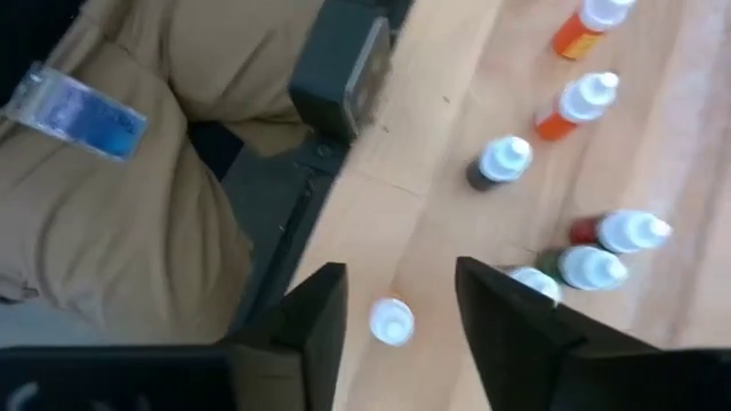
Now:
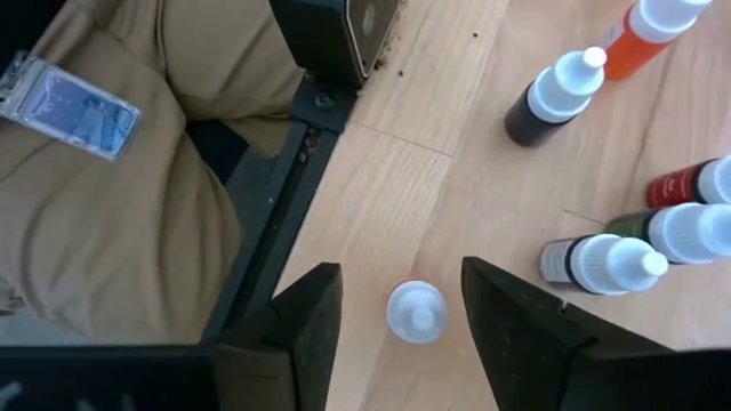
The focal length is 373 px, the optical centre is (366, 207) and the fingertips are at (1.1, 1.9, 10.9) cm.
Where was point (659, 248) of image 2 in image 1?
[564, 278]
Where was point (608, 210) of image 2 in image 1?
[540, 242]
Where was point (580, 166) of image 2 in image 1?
[522, 207]
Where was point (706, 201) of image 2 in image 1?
[602, 244]
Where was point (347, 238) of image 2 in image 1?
[342, 258]
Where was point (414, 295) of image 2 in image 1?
[390, 309]
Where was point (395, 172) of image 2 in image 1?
[381, 208]
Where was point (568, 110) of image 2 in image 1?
[506, 176]
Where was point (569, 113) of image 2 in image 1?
[507, 177]
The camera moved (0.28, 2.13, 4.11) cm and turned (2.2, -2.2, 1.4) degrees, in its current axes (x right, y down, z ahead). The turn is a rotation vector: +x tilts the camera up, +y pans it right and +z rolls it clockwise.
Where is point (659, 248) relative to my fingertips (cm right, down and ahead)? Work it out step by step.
In image 1: (564, 278)
Lens distortion: small
Without the rotation = (564, 278) rotated by (-2.2, 2.2, -1.4) degrees = (586, 289)
Disparity in x = 586 - 659 = -73 px
Pixels from centre = 586 - 366 = 220 px
Depth = (focal length × move right - pixels from centre × move ahead) / disparity = (373 × 0.28 - 220 × 4.11) / (-73) = (104.44 - 904.2) / (-73) = -799.76 / (-73) = 11.0 cm
Right of the camera = (x - centre x) × depth / focal length = (659 - 366) × 11.0 / 373 = 8.6 cm
Down from the camera = (y - centre y) × depth / focal length = (248 - 207) × 11.0 / 373 = 1.2 cm
From the fingertips = (right, down, depth) - fingertips = (8.6, 1.2, 11.0) - (1.1, 1.9, 10.9) = (7.5, -0.7, 0.1) cm
Between the fingers? no
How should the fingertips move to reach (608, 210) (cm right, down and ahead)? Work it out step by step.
In image 1: (540, 242)
Lens distortion: small
Without the rotation = (540, 242) rotated by (-2.2, 2.2, -1.4) degrees = (560, 253)
Disparity in x = 560 - 608 = -48 px
Pixels from centre = 560 - 366 = 194 px
Depth = (focal length × move right - pixels from centre × move ahead) / disparity = (373 × 0.28 - 194 × 4.11) / (-48) = (104.44 - 797.34) / (-48) = -692.9 / (-48) = 14.4 cm
Right of the camera = (x - centre x) × depth / focal length = (608 - 366) × 14.4 / 373 = 9.3 cm
Down from the camera = (y - centre y) × depth / focal length = (210 - 207) × 14.4 / 373 = 0.1 cm
From the fingertips = (right, down, depth) - fingertips = (9.3, 0.1, 14.4) - (1.1, 1.9, 10.9) = (8.2, -1.8, 3.5) cm
Between the fingers? no
